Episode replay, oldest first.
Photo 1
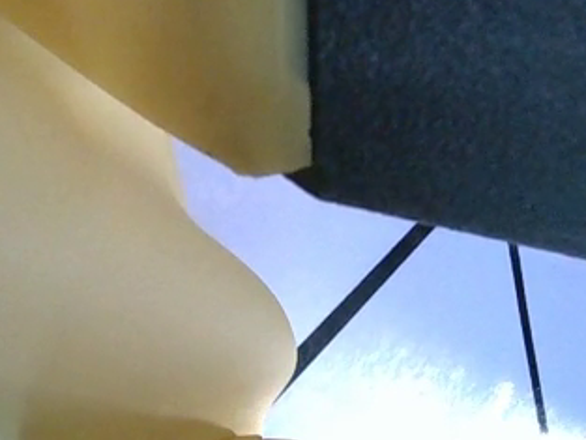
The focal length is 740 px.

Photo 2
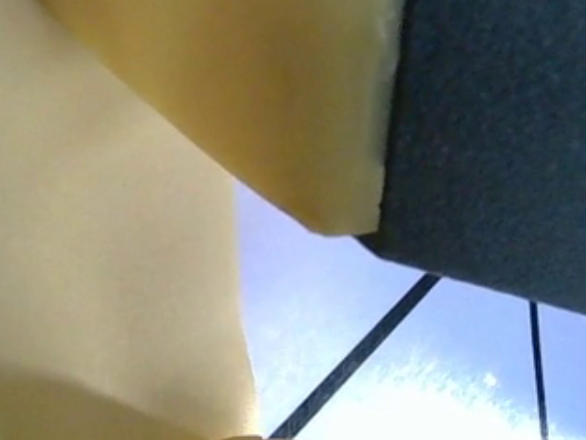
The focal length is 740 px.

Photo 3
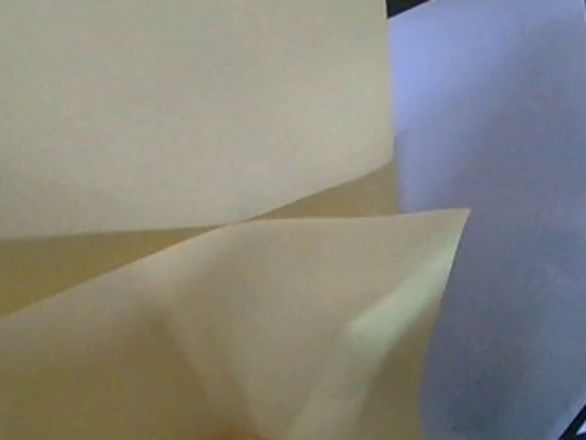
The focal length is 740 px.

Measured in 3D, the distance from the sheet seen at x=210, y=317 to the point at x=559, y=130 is 0.09 metres.
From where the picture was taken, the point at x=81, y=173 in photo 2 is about 0.07 metres away.
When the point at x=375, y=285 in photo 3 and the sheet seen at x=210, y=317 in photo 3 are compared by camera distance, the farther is the point at x=375, y=285 in photo 3.
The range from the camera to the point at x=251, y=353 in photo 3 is 0.09 metres.
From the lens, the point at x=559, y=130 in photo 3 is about 0.15 metres away.
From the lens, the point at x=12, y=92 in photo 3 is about 0.07 metres away.
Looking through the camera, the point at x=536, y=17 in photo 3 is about 0.14 metres away.
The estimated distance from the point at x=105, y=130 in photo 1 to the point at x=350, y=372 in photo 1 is 0.06 metres.
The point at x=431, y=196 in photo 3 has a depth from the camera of 0.12 metres.
